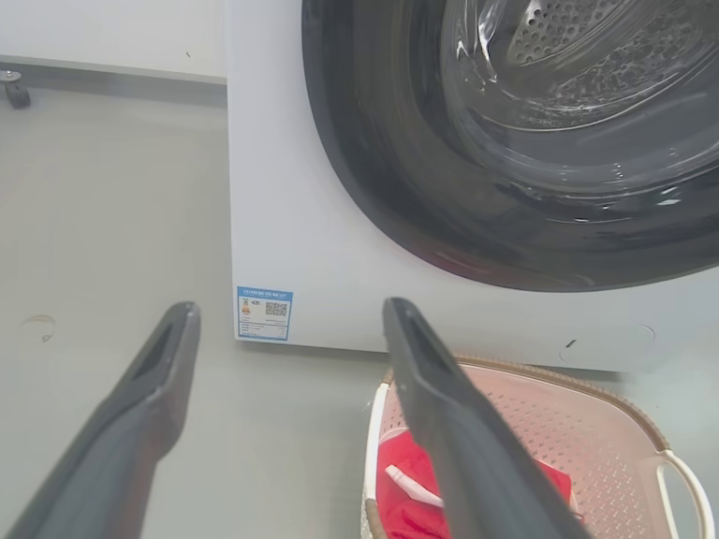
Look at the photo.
true distance point (5, 418) to point (141, 220) ... 15.7 inches.
true distance point (230, 348) to point (82, 209) ... 16.6 inches.
true distance point (410, 321) to point (134, 105) ... 46.4 inches.
point (134, 105) minus point (230, 348) depth ... 16.0 inches.
point (141, 220) distance to camera ... 31.3 inches.
